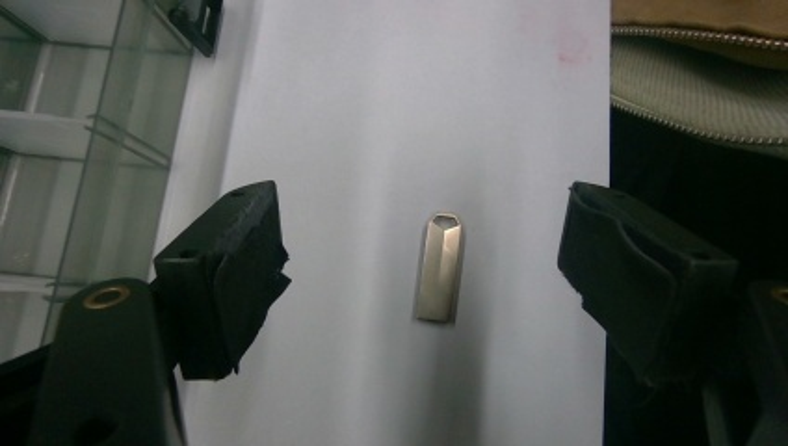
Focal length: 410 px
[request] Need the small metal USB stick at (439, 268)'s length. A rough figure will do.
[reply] 0.04 meters.
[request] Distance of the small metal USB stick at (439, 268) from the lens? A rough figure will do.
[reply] 0.14 meters.
